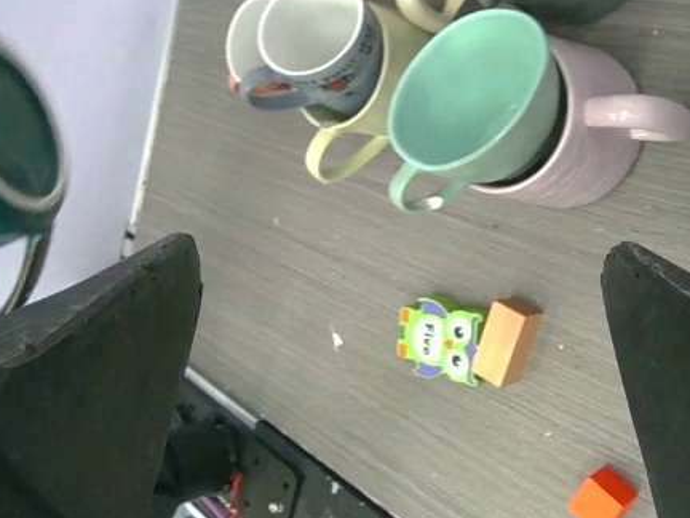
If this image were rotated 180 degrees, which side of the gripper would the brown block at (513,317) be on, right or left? Left.
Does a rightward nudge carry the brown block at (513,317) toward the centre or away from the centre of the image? Away from the centre.
